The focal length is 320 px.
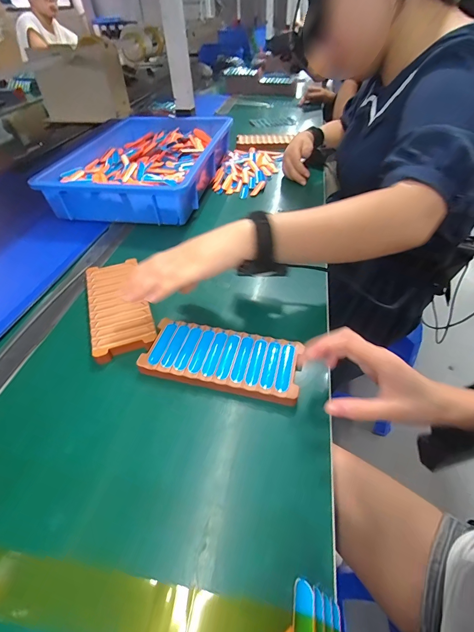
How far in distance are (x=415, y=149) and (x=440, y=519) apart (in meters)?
0.48

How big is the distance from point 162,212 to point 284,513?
0.48 meters

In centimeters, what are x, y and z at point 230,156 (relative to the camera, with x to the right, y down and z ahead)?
(-1.7, -39.6, 78.4)

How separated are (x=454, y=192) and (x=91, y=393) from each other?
47.4 cm

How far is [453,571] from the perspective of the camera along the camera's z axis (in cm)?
36.6

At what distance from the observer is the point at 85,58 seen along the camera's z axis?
40.05 inches

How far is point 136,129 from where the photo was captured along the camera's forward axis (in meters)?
0.84

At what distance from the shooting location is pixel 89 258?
0.51 meters

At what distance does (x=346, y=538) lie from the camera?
1.387ft

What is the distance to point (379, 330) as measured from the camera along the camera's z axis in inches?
28.58

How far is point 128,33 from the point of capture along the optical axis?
144.2 cm

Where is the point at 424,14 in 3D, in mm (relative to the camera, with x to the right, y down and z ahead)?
(288, -463, 486)

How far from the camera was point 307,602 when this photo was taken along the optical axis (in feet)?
0.61

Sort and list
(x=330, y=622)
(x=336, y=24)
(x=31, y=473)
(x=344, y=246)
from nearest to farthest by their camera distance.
(x=330, y=622) < (x=31, y=473) < (x=344, y=246) < (x=336, y=24)

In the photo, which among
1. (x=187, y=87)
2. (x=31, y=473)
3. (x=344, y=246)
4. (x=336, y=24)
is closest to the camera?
(x=31, y=473)

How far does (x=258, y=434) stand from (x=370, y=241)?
0.25 metres

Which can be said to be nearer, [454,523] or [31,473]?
[31,473]

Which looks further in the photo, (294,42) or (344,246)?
(294,42)

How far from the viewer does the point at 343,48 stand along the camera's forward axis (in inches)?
22.67

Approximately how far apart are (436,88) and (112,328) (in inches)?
21.35

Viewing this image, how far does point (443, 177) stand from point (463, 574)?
0.45 metres

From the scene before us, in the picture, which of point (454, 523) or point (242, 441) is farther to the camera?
point (454, 523)

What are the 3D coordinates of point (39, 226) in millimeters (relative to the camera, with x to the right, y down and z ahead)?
(-363, -165, 581)
